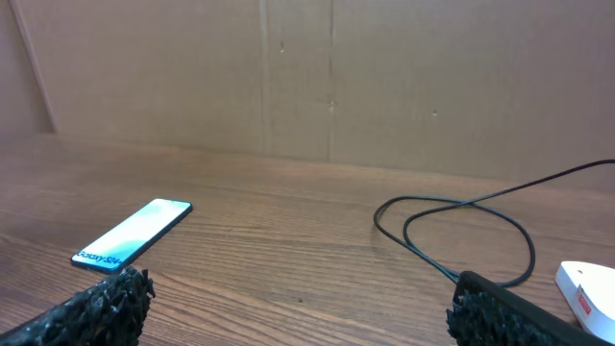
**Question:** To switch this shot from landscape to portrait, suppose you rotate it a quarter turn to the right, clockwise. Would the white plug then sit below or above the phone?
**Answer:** below

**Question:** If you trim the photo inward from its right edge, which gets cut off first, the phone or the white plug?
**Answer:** the white plug

